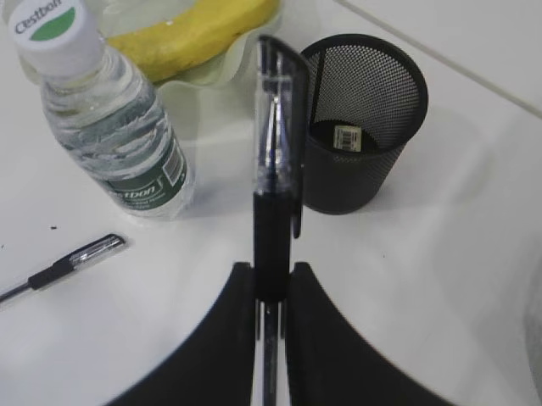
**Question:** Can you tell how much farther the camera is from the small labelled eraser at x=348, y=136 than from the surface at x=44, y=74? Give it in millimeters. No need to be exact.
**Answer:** 158

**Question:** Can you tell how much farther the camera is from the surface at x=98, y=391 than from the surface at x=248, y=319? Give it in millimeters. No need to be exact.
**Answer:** 194

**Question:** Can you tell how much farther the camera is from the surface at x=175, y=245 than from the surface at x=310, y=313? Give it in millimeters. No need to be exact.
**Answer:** 227

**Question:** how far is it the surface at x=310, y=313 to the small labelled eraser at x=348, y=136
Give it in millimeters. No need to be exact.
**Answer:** 263

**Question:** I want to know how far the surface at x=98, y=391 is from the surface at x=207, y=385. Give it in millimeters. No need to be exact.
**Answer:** 259

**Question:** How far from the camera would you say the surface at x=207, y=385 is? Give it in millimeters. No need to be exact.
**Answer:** 65

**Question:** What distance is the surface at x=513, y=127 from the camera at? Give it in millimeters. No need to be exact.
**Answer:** 346

